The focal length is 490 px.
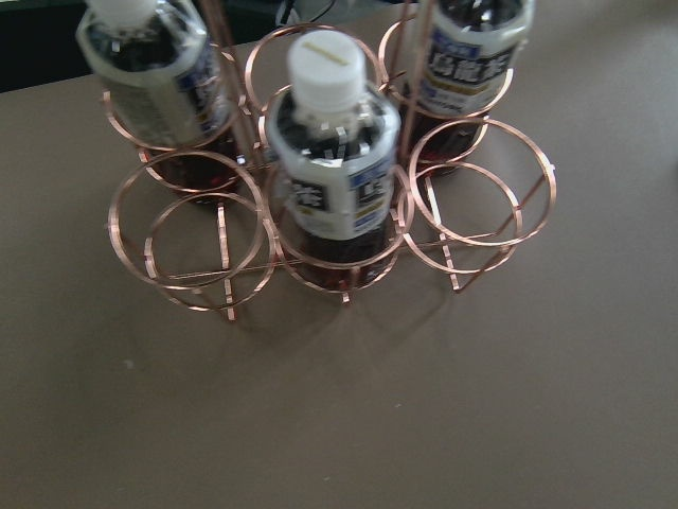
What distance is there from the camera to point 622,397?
1.233ft

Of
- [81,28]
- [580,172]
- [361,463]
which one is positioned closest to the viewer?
[81,28]

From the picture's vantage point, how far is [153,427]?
1.102ft

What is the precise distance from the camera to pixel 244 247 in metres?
0.39

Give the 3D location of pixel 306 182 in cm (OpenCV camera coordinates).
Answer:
(-1.6, -3.6, 24.1)

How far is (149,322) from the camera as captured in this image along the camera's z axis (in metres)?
0.36

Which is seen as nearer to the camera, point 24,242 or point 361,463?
point 361,463

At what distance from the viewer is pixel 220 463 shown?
332 mm

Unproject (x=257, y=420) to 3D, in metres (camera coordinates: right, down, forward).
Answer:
(-0.057, 0.114, 0.344)

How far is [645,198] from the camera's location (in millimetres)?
444

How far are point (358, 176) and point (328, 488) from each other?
0.22m

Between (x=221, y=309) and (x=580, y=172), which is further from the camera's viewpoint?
(x=580, y=172)

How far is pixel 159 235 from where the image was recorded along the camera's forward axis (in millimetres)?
386

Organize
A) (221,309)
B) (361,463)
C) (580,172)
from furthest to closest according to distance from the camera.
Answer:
(580,172), (221,309), (361,463)

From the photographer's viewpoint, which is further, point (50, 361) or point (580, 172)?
point (580, 172)

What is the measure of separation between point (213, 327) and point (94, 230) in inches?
4.81

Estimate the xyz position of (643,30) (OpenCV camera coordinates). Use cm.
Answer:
(32.4, -24.2, 52.1)

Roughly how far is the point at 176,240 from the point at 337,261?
0.14 meters

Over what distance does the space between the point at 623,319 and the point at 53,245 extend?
1.486 ft

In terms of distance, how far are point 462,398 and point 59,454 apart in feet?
0.92

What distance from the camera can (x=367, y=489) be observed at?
1.101 ft

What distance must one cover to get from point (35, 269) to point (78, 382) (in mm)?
93

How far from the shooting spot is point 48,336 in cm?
35.1
